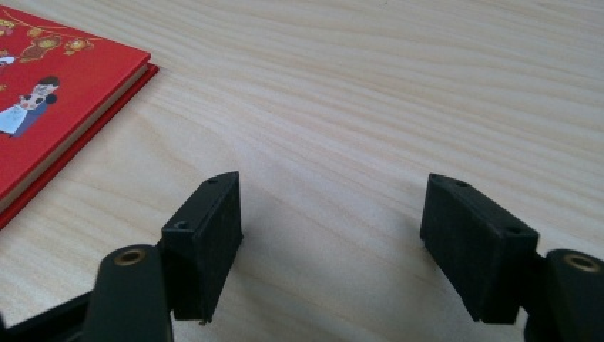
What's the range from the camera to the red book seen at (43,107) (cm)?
The red book seen at (43,107) sits about 12.2 centimeters away.

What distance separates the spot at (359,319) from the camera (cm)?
Roughly 9.3 centimeters from the viewpoint.

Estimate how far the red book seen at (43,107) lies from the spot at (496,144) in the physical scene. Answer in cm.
Around 18.3 centimeters, point to point.

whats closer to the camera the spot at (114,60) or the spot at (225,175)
The spot at (225,175), it seems.

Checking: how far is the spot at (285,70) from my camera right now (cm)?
It's 14.9 centimeters away.

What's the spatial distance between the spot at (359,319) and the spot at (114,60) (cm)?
Roughly 14.4 centimeters.

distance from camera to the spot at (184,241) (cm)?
Looks like 6.1 centimeters.

